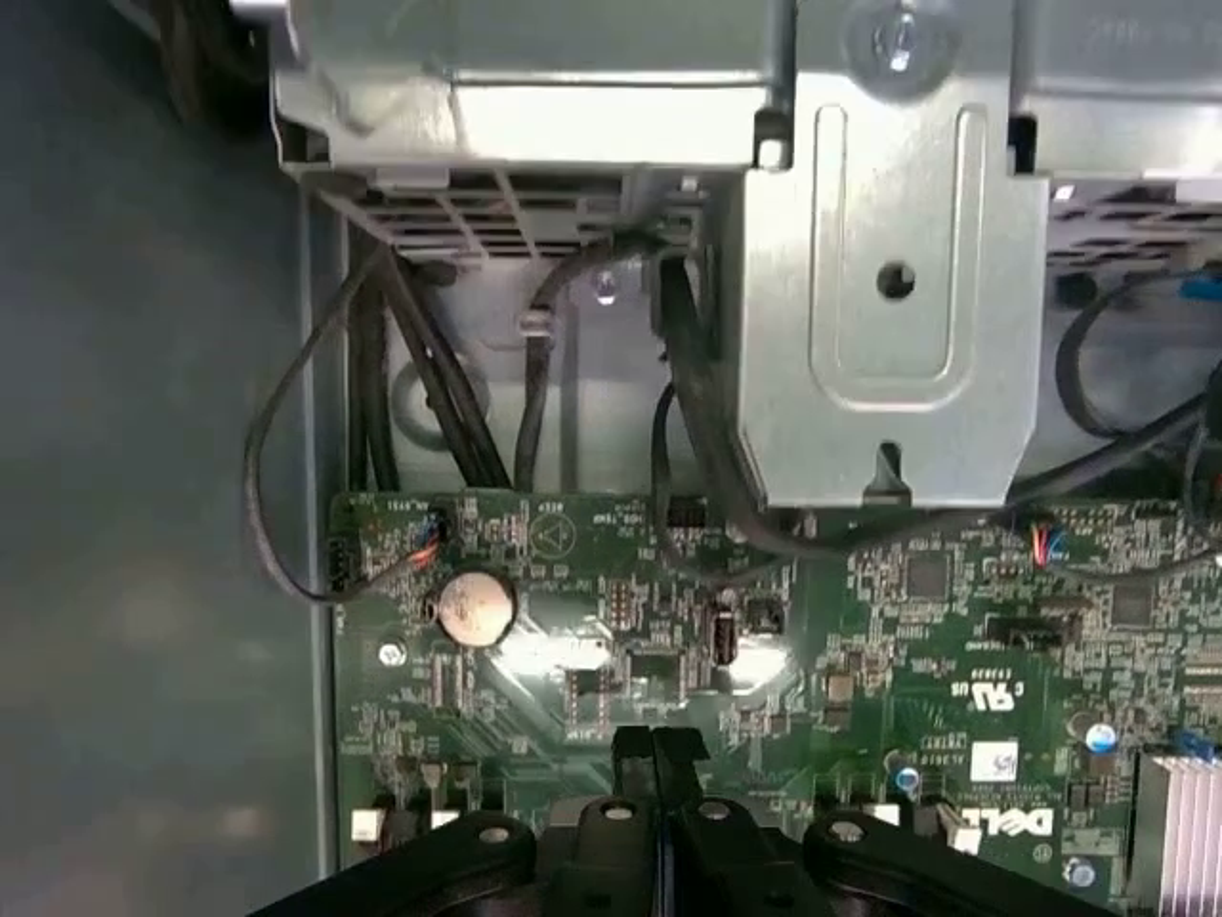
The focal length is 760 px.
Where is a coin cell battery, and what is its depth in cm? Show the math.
Location: (476, 606)
Edge pixels: (438, 609), (516, 609)
Apparent size = 516 - 438 = 78 px
Physical size ≈ 2.1 cm
Depth = focal length × physical size / apparent size = 760 × 2.1 / 78 = 20.5 cm
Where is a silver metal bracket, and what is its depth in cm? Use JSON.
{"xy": [898, 249], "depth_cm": 12.0}
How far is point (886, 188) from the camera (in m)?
0.12
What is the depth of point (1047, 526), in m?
0.19
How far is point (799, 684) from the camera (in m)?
0.21
